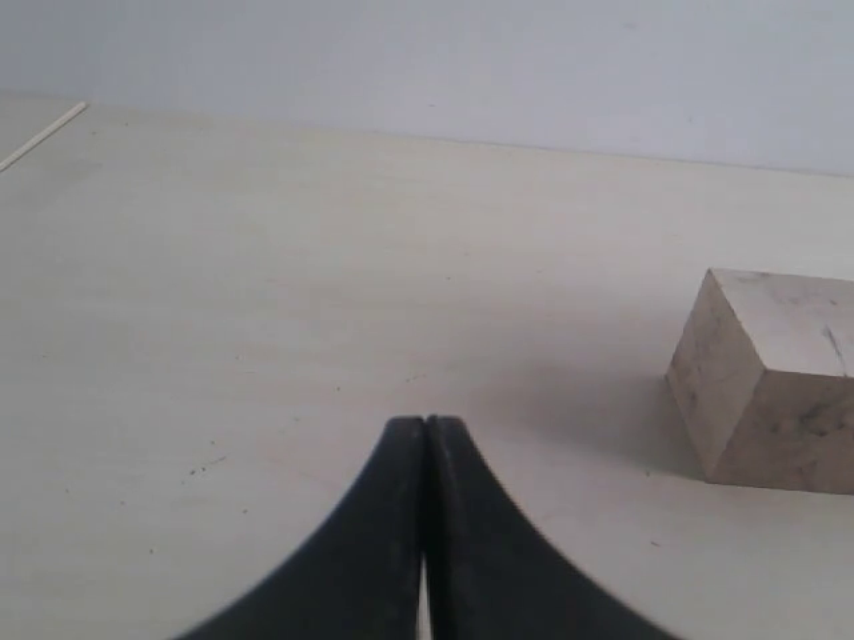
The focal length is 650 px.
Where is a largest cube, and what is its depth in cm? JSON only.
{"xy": [771, 376], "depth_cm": 28.4}
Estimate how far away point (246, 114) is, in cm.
67.3
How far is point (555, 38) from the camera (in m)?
0.605
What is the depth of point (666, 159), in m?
0.659
